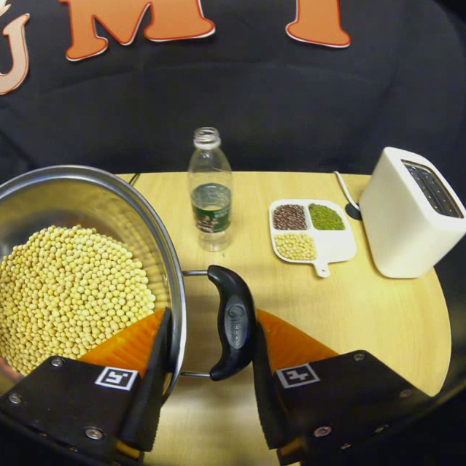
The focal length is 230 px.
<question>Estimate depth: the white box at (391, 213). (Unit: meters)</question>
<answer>0.270m or so.</answer>
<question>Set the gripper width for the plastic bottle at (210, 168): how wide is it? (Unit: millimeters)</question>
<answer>Approximately 52mm.</answer>
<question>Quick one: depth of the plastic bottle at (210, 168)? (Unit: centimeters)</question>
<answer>Estimated at 26.5cm.</answer>
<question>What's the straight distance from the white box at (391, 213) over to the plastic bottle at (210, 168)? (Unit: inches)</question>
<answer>Somewhere around 11.2in.</answer>
